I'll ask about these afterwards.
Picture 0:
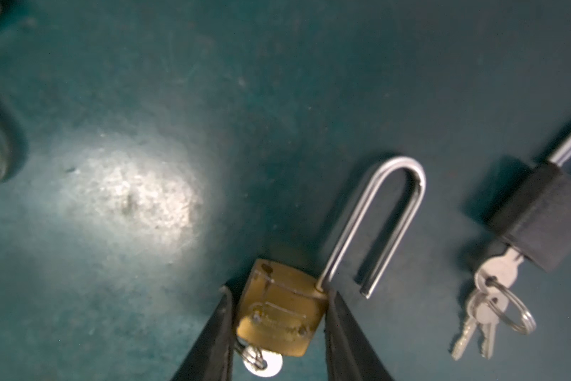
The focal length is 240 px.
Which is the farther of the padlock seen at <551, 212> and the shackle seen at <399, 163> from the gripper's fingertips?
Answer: padlock
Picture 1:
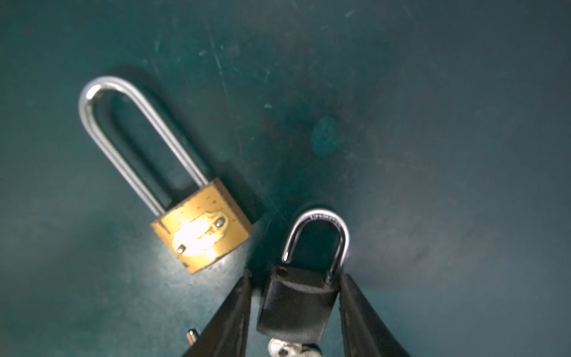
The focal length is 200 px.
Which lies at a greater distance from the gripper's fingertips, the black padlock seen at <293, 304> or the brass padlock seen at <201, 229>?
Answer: brass padlock
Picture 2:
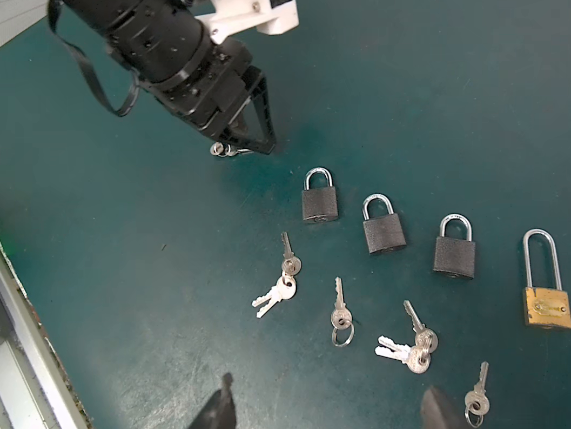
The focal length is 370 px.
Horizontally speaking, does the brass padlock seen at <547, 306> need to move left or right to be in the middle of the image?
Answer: left
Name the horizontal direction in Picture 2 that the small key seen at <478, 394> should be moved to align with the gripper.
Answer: left
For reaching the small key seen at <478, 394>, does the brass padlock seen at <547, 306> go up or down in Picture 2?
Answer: down
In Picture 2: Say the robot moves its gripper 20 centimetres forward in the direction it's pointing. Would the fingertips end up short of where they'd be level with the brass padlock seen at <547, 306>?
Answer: no
